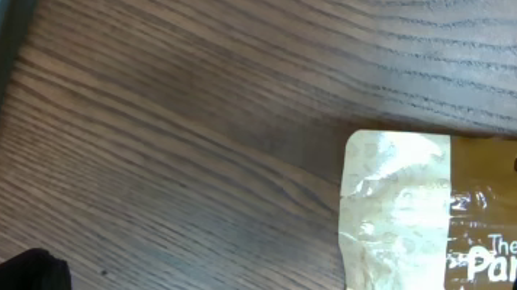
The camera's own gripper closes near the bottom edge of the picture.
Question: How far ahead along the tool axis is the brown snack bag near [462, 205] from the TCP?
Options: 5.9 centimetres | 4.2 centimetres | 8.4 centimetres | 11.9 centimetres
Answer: 8.4 centimetres

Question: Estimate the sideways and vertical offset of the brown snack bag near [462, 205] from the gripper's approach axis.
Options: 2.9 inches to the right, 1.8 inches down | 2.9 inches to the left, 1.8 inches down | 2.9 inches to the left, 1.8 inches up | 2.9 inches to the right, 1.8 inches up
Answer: 2.9 inches to the right, 1.8 inches down

